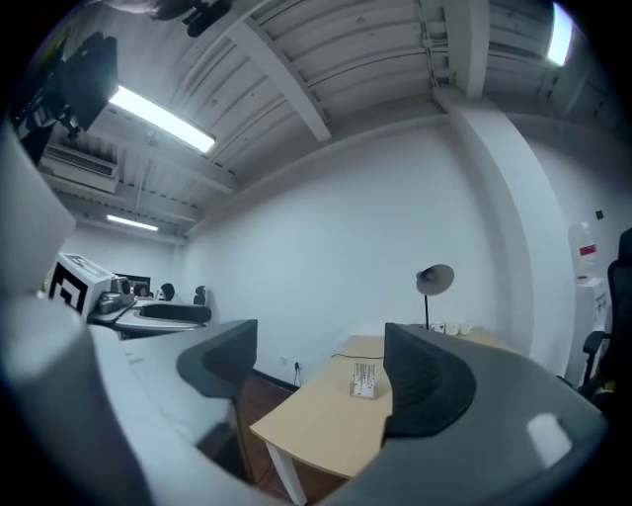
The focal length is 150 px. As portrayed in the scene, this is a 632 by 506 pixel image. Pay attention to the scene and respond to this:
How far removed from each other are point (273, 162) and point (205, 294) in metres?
2.78

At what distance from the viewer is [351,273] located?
4.000 ft

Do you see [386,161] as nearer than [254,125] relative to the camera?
Yes

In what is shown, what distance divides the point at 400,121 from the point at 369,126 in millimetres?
305

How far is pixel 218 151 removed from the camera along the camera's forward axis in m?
1.76

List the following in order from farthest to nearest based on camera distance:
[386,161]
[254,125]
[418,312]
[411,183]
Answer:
[254,125] → [386,161] → [411,183] → [418,312]

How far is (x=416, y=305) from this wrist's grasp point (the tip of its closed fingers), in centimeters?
114.3

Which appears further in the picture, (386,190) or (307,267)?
(307,267)

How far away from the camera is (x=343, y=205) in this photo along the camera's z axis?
1349 mm

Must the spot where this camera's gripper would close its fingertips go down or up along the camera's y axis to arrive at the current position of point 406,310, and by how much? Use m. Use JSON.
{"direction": "down", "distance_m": 0.382}

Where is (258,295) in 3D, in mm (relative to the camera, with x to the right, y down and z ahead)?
(-732, 555, 1745)

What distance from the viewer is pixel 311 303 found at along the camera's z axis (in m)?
1.36

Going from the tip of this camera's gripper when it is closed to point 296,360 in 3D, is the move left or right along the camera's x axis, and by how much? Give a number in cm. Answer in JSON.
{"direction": "left", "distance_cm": 20.6}

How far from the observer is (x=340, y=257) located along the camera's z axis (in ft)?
4.23

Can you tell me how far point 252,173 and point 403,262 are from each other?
2398mm

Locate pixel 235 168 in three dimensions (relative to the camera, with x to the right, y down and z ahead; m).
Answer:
(-1.395, -1.409, 2.183)

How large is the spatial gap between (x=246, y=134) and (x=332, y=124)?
1113 mm

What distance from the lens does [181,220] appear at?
4.00 metres

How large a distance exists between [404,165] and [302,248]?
48.41 inches

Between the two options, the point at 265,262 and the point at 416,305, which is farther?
the point at 265,262

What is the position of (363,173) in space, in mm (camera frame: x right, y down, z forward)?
(437, -732, 1287)

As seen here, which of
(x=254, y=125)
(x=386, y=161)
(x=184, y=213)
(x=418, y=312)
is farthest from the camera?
(x=184, y=213)

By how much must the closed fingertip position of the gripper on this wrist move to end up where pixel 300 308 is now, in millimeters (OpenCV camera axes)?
(-157, 512, 1304)

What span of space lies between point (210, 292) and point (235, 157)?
242.6 cm

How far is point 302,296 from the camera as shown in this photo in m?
1.42

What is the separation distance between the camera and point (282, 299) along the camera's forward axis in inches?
60.57

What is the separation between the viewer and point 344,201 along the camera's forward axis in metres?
1.35
